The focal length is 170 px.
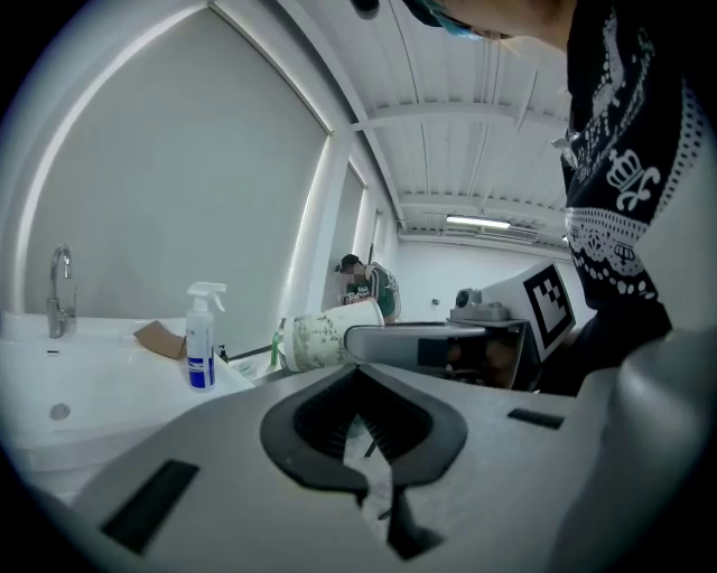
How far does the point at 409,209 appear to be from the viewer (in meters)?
3.355

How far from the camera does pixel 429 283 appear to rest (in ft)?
12.579

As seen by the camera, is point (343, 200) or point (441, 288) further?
point (441, 288)

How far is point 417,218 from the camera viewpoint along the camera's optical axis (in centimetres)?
366.8

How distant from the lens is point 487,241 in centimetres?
317.9

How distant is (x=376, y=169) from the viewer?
2290mm

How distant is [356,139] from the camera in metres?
1.622

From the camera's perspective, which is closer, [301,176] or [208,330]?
[208,330]

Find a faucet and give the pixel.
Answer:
(54, 319)

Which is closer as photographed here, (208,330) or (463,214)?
(208,330)

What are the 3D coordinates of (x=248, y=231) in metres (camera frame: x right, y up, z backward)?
(-0.689, 0.331, -0.931)

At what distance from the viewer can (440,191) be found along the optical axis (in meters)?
2.695

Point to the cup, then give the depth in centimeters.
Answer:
(326, 340), 12.9 centimeters

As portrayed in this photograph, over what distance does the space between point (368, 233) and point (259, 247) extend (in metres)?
1.708

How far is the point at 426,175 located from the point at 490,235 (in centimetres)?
211.7

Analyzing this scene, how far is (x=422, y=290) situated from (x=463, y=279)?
996mm

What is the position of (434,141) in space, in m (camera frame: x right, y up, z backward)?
(0.968, 1.807, -1.657)

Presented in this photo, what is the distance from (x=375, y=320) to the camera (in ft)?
0.432

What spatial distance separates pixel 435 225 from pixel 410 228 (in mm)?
631
